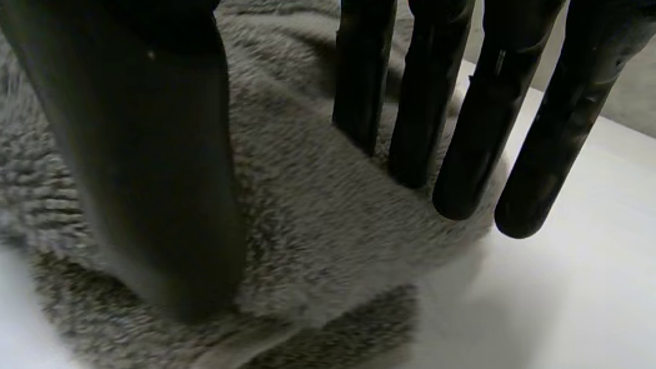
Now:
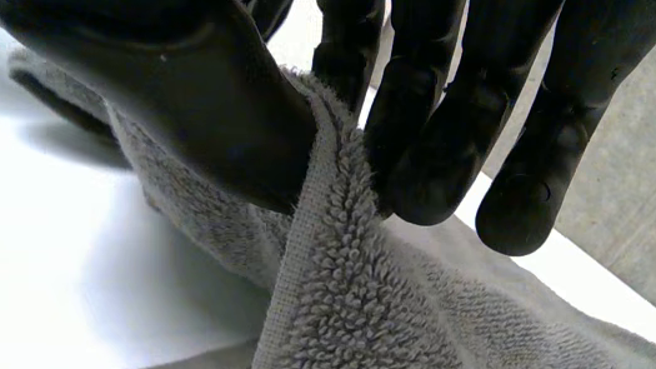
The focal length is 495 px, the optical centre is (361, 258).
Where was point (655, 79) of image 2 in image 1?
out of view
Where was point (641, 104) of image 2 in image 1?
out of view
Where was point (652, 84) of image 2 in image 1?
out of view
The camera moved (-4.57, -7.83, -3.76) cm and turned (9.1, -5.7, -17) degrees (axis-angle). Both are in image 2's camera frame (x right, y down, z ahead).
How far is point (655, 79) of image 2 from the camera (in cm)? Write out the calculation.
Same point in image 1: out of view, so can't triangulate
Depth by eye: about 61.0 cm
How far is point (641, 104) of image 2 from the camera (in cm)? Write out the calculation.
Same point in image 1: out of view, so can't triangulate
Depth by eye: about 62.2 cm
